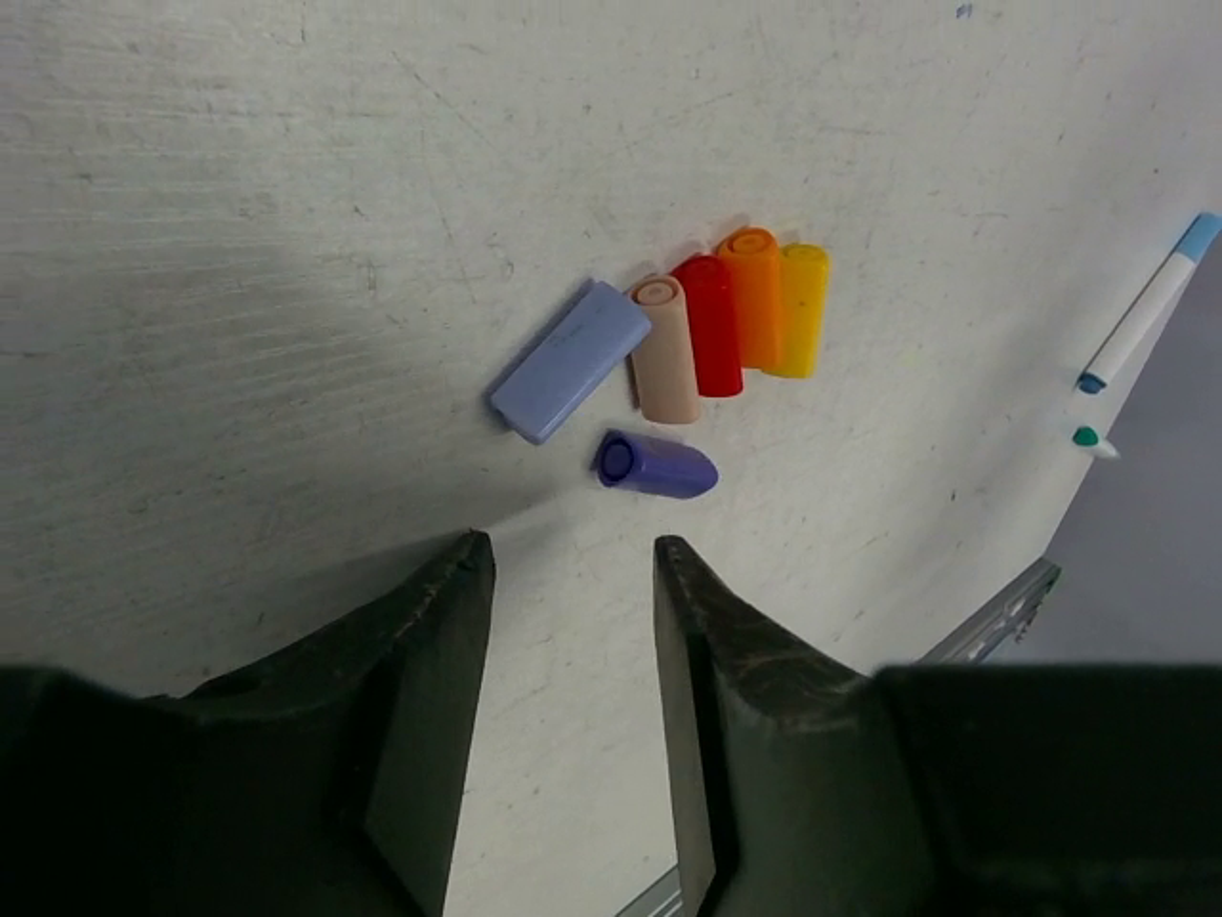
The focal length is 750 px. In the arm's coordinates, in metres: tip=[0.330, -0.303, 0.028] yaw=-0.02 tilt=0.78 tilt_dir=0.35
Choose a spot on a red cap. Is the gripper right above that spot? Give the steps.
Red cap: pixel (701, 276)
Spot straight below the gripper: (528, 518)
Offset right in the image ≈ 0.040 m
Offset up in the image ≈ 0.044 m
Image right, in the arm's axes = (cos(yaw), sin(yaw)) = (cos(-0.02), sin(-0.02)) = (1.000, -0.020)
Image up, in the arm's axes = (-sin(yaw), cos(yaw)) = (0.020, 1.000)
Move = offset right * image right + offset up * image up = 0.040 * (1.000, -0.020) + 0.044 * (0.020, 1.000) = (0.041, 0.043) m
Target = tip + move = (0.330, -0.303) + (0.041, 0.043) = (0.371, -0.260) m
Length of the move = sqrt(0.041^2 + 0.043^2) = 0.059 m
Lined up (within 0.02 m)? 0.059 >= 0.02, so no
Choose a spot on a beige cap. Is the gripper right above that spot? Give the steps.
Beige cap: pixel (663, 367)
Spot straight below the gripper: (528, 518)
Offset right in the image ≈ 0.028 m
Offset up in the image ≈ 0.029 m
Image right, in the arm's axes = (cos(yaw), sin(yaw)) = (cos(-0.02), sin(-0.02)) = (1.000, -0.020)
Image up, in the arm's axes = (-sin(yaw), cos(yaw)) = (0.020, 1.000)
Move = offset right * image right + offset up * image up = 0.028 * (1.000, -0.020) + 0.029 * (0.020, 1.000) = (0.029, 0.028) m
Target = tip + move = (0.330, -0.303) + (0.029, 0.028) = (0.359, -0.275) m
Length of the move = sqrt(0.029^2 + 0.028^2) = 0.040 m
Lined up (within 0.02 m)? 0.040 >= 0.02, so no
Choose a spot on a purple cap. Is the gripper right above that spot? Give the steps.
Purple cap: pixel (634, 463)
Spot straight below the gripper: (528, 518)
Offset right in the image ≈ 0.023 m
Offset up in the image ≈ 0.007 m
Image right, in the arm's axes = (cos(yaw), sin(yaw)) = (cos(-0.02), sin(-0.02)) = (1.000, -0.020)
Image up, in the arm's axes = (-sin(yaw), cos(yaw)) = (0.020, 1.000)
Move = offset right * image right + offset up * image up = 0.023 * (1.000, -0.020) + 0.007 * (0.020, 1.000) = (0.023, 0.007) m
Target = tip + move = (0.330, -0.303) + (0.023, 0.007) = (0.353, -0.296) m
Length of the move = sqrt(0.023^2 + 0.007^2) = 0.024 m
Lined up (within 0.02 m)? 0.024 >= 0.02, so no
